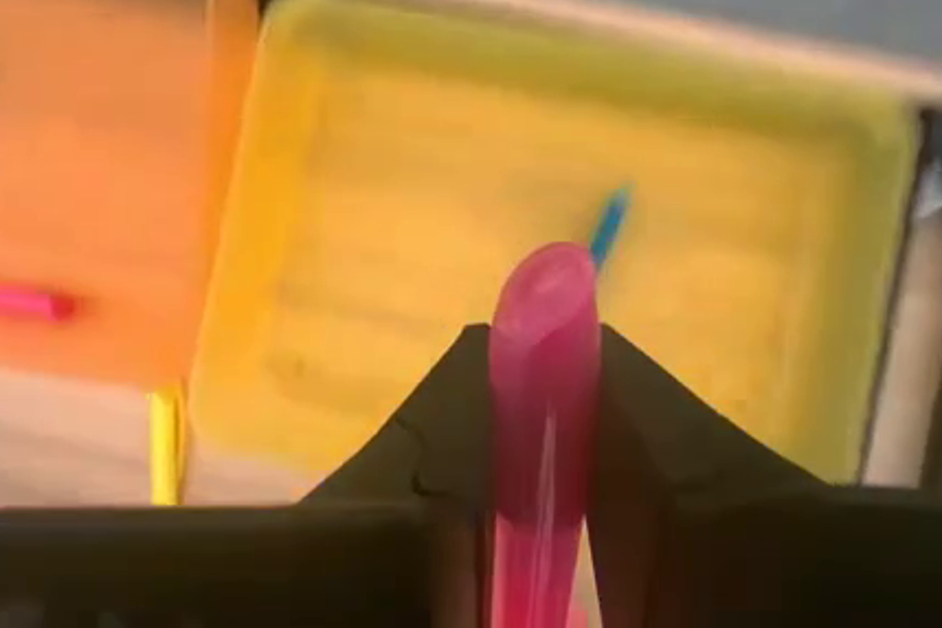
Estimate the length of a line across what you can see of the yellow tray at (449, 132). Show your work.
True size ≈ 26.7 cm
Opposite edges: (225, 215), (884, 322)
Size in pixels = √((884 − 225)² + (322 − 215)²) = 668 px
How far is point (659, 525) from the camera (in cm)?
6.5
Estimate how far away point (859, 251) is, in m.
0.304
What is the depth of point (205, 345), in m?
0.304
